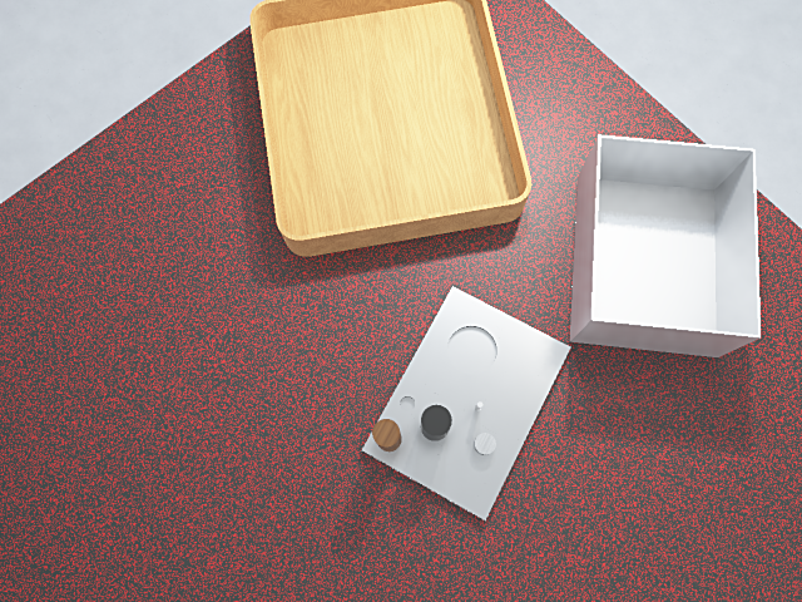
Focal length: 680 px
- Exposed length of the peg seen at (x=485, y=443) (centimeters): 1.3 centimetres
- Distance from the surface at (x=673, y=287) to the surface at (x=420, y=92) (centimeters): 34.7 centimetres
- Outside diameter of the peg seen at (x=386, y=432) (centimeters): 2.4 centimetres
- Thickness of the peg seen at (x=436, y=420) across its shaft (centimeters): 2.8 centimetres
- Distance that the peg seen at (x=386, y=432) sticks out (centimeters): 6.7 centimetres
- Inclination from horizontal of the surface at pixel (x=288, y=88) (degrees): 0°
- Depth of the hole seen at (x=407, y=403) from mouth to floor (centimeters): 0.5 centimetres
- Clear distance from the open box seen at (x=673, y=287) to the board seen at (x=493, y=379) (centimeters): 0.7 centimetres
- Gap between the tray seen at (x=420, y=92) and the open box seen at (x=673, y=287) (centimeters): 5.5 centimetres
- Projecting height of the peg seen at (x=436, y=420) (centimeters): 5.6 centimetres
